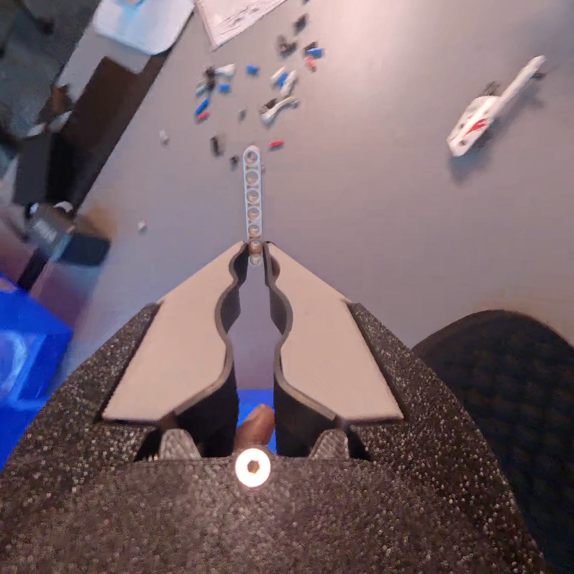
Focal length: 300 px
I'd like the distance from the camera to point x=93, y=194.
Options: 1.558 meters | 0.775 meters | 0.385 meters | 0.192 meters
0.385 meters
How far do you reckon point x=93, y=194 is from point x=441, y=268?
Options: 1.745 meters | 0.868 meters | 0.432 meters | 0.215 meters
0.432 meters
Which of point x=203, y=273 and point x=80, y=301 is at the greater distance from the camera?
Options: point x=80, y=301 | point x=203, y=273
point x=80, y=301
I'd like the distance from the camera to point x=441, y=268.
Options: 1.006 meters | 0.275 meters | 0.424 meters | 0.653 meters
0.275 meters
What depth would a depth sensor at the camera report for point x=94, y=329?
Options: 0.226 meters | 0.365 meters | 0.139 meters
0.365 meters
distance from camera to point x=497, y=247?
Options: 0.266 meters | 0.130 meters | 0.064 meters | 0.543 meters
0.266 meters
